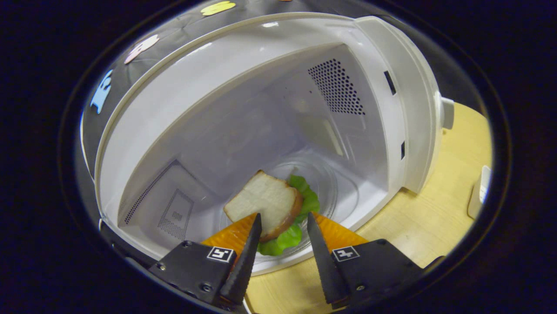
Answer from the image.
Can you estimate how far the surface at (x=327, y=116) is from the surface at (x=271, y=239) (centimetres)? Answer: Around 16.9 cm.
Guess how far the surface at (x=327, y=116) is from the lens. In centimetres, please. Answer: Around 15.3 cm.
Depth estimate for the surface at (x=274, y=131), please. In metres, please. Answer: Around 0.323 m.
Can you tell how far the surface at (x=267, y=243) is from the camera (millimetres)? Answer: Around 124 mm.
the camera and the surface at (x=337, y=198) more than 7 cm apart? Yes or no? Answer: Yes.
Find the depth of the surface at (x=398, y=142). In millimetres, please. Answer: Around 94 mm.
